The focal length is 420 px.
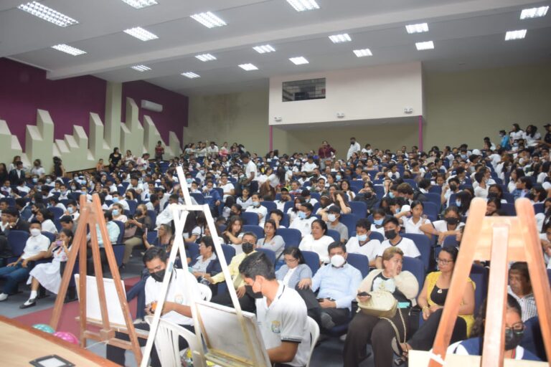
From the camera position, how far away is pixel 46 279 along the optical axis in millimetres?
5348

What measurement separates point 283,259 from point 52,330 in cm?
311

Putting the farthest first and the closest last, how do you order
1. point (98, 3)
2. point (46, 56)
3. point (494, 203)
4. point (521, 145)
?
point (46, 56) > point (521, 145) > point (98, 3) > point (494, 203)

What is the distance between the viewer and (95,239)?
270 centimetres

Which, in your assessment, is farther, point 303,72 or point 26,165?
point 303,72

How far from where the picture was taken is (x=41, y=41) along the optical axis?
418 inches

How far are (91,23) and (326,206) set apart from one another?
23.6 feet

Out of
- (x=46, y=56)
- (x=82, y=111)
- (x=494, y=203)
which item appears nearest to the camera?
(x=494, y=203)

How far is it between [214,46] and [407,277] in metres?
9.88

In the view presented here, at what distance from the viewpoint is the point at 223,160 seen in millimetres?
15367

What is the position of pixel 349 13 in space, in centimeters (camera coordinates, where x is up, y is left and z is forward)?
(404, -175, 1007)

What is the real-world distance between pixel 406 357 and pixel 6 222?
22.0 ft

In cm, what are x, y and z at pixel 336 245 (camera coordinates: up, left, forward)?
(-59, -58, 400)

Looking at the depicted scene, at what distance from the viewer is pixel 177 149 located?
20.0 meters

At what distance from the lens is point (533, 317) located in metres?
2.68

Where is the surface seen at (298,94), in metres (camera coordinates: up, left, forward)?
(3.51, -0.92, 16.62)

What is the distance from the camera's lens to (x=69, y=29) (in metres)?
10.0

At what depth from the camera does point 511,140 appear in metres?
12.6

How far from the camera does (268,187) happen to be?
917 centimetres

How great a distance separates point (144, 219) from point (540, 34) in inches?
486

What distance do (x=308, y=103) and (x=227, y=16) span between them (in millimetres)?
6684

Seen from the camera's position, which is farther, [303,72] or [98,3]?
[303,72]
